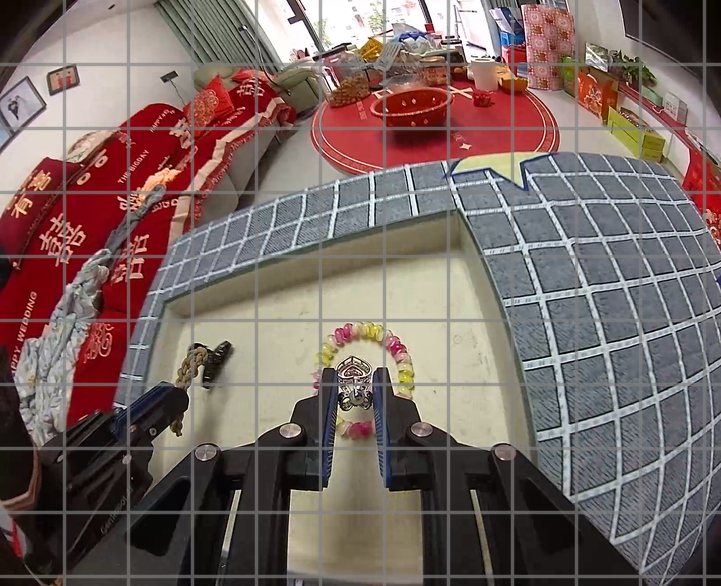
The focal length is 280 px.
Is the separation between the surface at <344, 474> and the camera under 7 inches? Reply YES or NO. YES
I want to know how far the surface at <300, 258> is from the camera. 7.8 inches
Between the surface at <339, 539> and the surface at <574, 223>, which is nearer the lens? the surface at <339, 539>
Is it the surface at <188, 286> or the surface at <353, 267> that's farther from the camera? the surface at <188, 286>
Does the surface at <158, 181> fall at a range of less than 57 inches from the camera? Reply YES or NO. YES
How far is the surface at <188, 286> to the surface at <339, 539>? 12.2 inches
